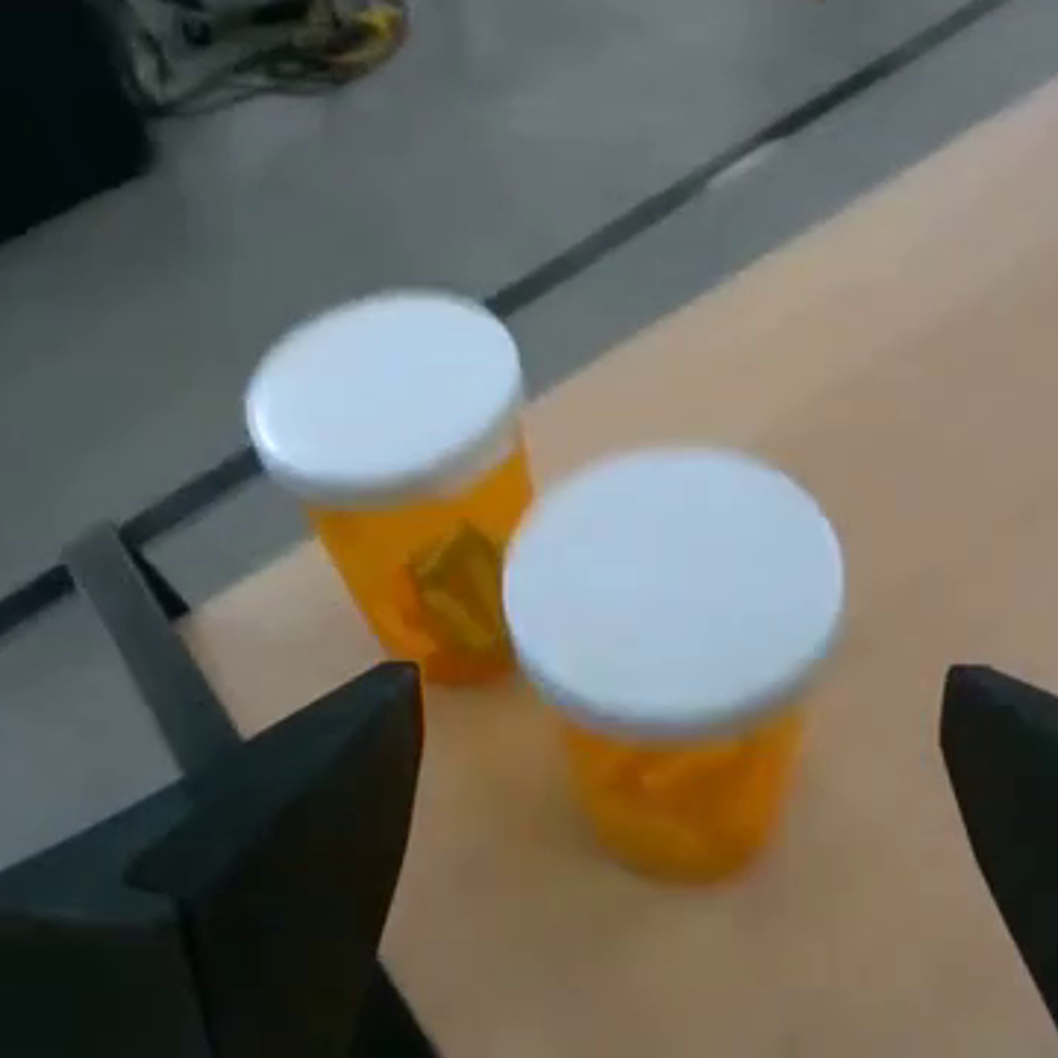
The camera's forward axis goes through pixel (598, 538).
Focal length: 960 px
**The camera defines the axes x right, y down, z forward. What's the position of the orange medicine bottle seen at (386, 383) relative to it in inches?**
(-1.3, -1.0, 6.0)

